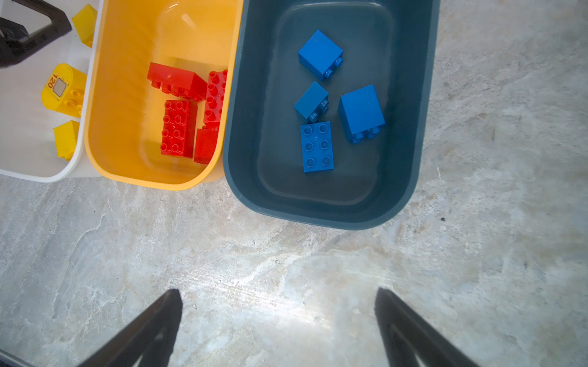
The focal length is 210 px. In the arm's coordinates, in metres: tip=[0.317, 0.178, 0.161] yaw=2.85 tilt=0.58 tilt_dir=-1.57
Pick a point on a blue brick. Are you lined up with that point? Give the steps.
Blue brick: pixel (311, 105)
Going straight down, the gripper lands at: (302, 241)
Error right in the image ≈ 0.014 m
Error up in the image ≈ 0.134 m
Image right, in the arm's axes = (cos(yaw), sin(yaw)) = (cos(2.85), sin(2.85)) = (-0.958, 0.287)
Image up, in the arm's axes = (-sin(yaw), cos(yaw)) = (-0.287, -0.958)
Move = error right × image right + error up × image up = 0.014 × (-0.958, 0.287) + 0.134 × (-0.287, -0.958) = (-0.052, -0.124) m
New position = tip + move = (0.317, 0.178) + (-0.052, -0.124) = (0.265, 0.054) m
Distance to move = √((-0.052)² + (-0.124)²) = 0.134 m
Lined up (within 0.02 m)? 0.134 ≥ 0.02, so no
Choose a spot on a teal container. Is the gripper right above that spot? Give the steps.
Teal container: pixel (384, 32)
Going straight down, the gripper lands at: (302, 241)
Error right in the image ≈ 0.095 m
Error up in the image ≈ 0.214 m
Image right, in the arm's axes = (cos(yaw), sin(yaw)) = (cos(2.85), sin(2.85)) = (-0.958, 0.287)
Image up, in the arm's axes = (-sin(yaw), cos(yaw)) = (-0.287, -0.958)
Move = error right × image right + error up × image up = 0.095 × (-0.958, 0.287) + 0.214 × (-0.287, -0.958) = (-0.152, -0.178) m
New position = tip + move = (0.317, 0.178) + (-0.152, -0.178) = (0.165, 0.000) m
Distance to move = √((-0.152)² + (-0.178)²) = 0.234 m
Lined up (within 0.02 m)? 0.234 ≥ 0.02, so no
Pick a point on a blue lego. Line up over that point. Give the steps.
Blue lego: pixel (319, 54)
Going straight down, the gripper lands at: (302, 241)
Error right in the image ≈ 0.024 m
Error up in the image ≈ 0.193 m
Image right, in the arm's axes = (cos(yaw), sin(yaw)) = (cos(2.85), sin(2.85)) = (-0.958, 0.287)
Image up, in the arm's axes = (-sin(yaw), cos(yaw)) = (-0.287, -0.958)
Move = error right × image right + error up × image up = 0.024 × (-0.958, 0.287) + 0.193 × (-0.287, -0.958) = (-0.078, -0.178) m
New position = tip + move = (0.317, 0.178) + (-0.078, -0.178) = (0.239, 0.000) m
Distance to move = √((-0.078)² + (-0.178)²) = 0.194 m
Already lined up (within 0.02 m)? 0.194 ≥ 0.02, so no
